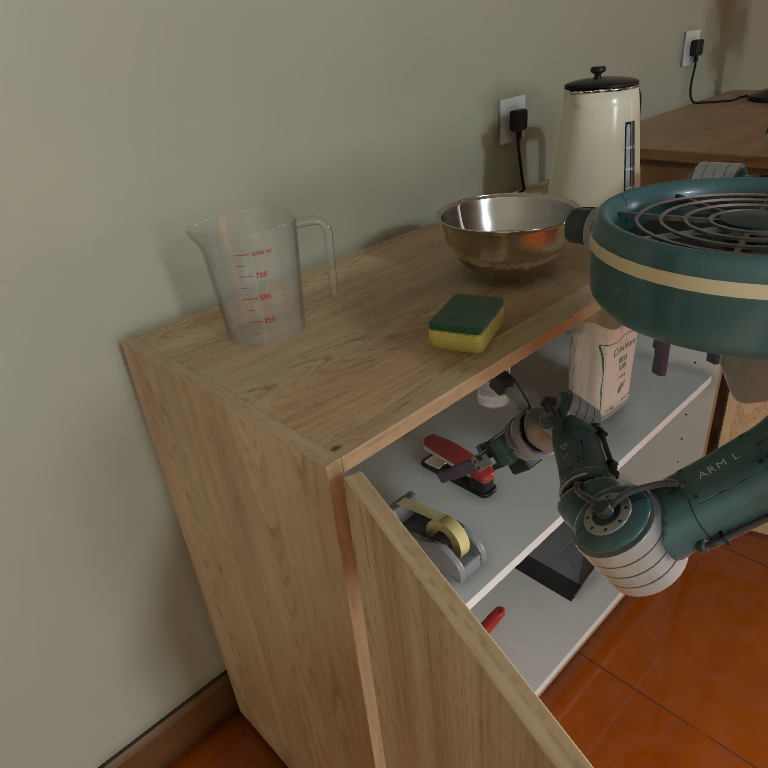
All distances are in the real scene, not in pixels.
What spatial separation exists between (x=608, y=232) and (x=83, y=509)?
78.6 centimetres

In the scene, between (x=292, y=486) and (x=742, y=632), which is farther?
(x=742, y=632)

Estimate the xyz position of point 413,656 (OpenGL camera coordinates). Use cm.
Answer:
(2.4, -21.8, -51.1)

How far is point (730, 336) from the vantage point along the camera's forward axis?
426 millimetres

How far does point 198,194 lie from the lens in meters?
0.879

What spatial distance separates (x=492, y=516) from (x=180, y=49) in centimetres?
78.5

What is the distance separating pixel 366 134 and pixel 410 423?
0.618 meters

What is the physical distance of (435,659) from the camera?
460mm

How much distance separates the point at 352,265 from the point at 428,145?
305 millimetres

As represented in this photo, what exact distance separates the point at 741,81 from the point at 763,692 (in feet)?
5.927

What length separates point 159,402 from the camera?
2.723ft

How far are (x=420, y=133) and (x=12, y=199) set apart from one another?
0.678 meters

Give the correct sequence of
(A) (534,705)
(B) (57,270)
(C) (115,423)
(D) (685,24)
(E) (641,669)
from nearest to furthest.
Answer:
1. (A) (534,705)
2. (B) (57,270)
3. (C) (115,423)
4. (E) (641,669)
5. (D) (685,24)

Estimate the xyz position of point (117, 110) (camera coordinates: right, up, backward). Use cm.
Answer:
(-32.3, 33.2, -77.4)

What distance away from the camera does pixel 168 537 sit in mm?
1021

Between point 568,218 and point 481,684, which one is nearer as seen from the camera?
point 481,684

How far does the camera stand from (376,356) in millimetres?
741

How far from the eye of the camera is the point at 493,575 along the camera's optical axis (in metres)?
0.896

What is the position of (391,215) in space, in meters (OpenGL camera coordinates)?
(0.013, 0.303, -1.145)

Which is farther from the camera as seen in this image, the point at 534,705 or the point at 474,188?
the point at 474,188

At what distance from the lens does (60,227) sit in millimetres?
770

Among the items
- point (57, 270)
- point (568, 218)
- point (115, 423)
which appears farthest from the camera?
point (115, 423)

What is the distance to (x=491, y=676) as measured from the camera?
1.230 feet
